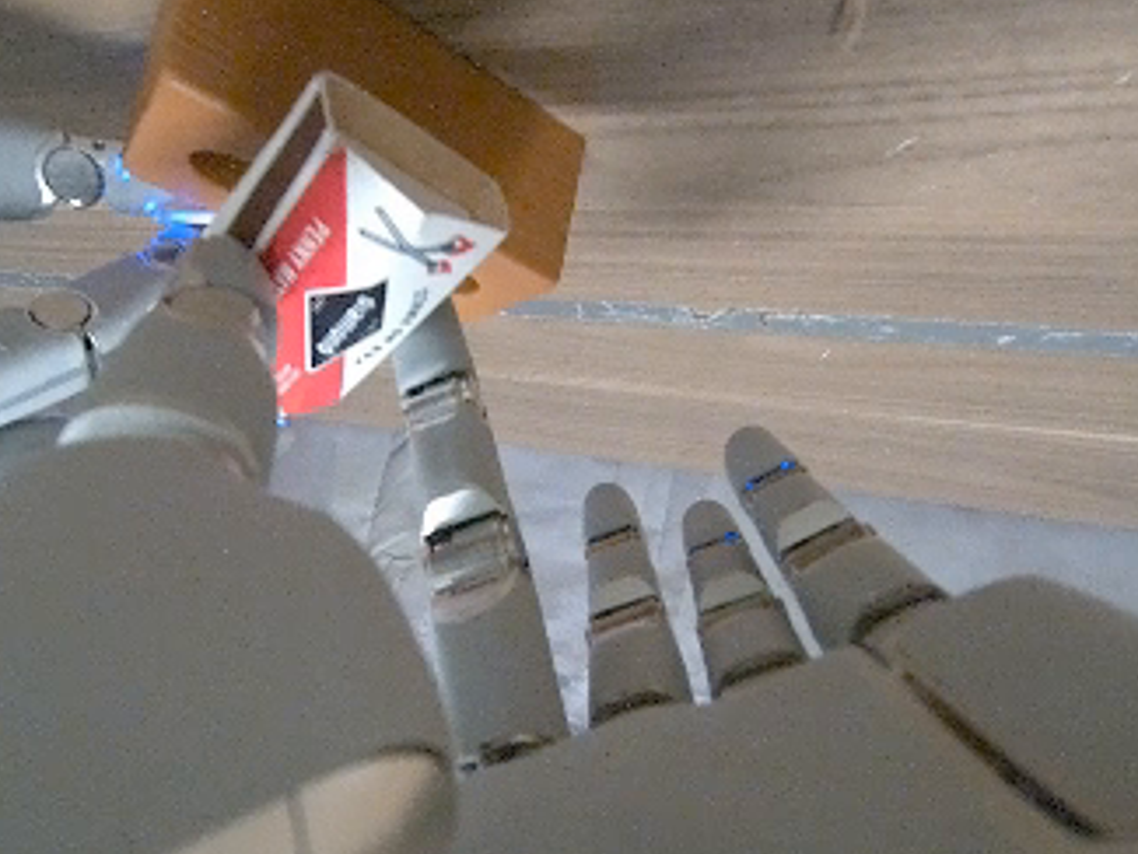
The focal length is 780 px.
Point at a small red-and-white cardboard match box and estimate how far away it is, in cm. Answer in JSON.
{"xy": [362, 204], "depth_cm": 11.7}
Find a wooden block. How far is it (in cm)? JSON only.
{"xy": [267, 22], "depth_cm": 16.0}
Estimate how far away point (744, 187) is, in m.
0.213
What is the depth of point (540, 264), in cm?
19.9
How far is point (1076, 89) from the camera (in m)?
0.158
